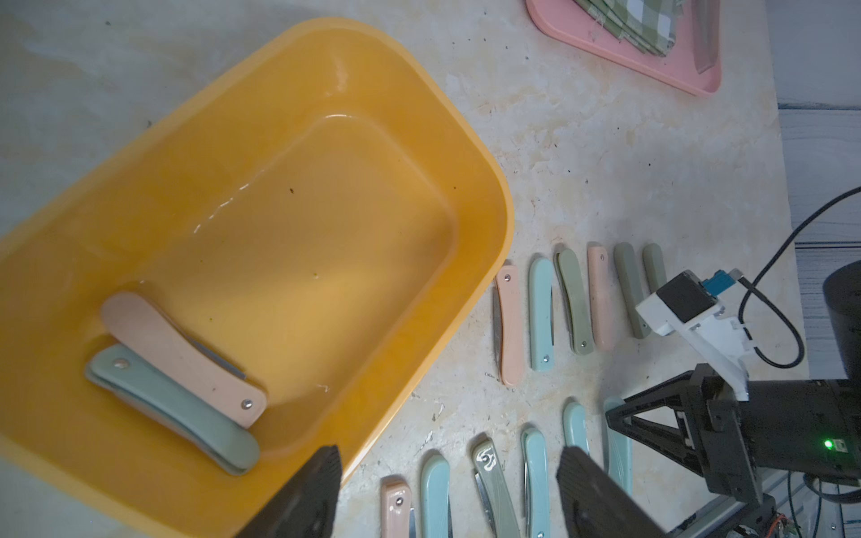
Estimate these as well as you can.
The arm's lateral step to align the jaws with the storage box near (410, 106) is 17 millimetres left.
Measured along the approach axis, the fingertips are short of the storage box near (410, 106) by 154 millimetres.
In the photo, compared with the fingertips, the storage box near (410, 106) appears higher.
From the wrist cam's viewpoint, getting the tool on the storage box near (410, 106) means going up.
